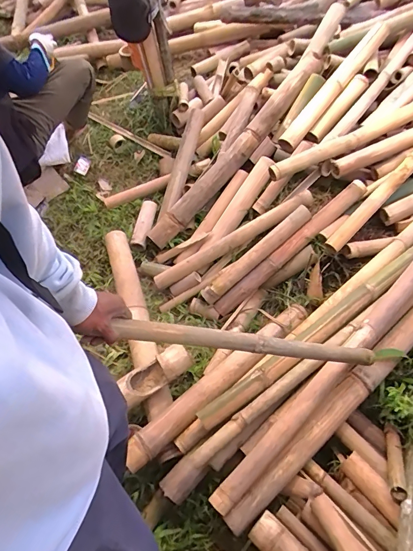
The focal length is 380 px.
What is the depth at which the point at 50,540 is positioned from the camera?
340mm

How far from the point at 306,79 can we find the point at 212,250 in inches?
31.71

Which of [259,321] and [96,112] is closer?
[259,321]

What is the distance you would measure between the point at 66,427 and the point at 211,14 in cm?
251.6

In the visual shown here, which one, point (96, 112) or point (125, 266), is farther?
point (96, 112)

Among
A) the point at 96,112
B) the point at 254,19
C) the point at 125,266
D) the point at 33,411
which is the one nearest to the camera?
the point at 33,411

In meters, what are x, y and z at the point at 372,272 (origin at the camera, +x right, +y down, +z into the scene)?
(0.503, -0.009, 1.133)

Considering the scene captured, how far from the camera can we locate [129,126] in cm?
188.7

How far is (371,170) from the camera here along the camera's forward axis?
1310mm

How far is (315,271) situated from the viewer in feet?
4.23

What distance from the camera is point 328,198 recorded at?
4.386ft

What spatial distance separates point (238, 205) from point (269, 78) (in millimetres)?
623

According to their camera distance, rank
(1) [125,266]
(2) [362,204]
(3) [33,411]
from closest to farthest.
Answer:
(3) [33,411] → (2) [362,204] → (1) [125,266]

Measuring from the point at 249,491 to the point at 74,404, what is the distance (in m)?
0.77

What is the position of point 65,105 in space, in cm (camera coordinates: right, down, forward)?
(-56.3, -67.9, 150.0)

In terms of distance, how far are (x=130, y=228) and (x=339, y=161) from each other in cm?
83.7

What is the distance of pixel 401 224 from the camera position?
49.69 inches

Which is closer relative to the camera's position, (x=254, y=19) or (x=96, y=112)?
(x=254, y=19)

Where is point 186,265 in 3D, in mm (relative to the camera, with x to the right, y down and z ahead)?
(-75, -37, 1381)

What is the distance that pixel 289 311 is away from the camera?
1271mm

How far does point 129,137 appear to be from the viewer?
1.88m

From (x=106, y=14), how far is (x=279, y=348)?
8.183 ft

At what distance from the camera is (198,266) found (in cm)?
137.9
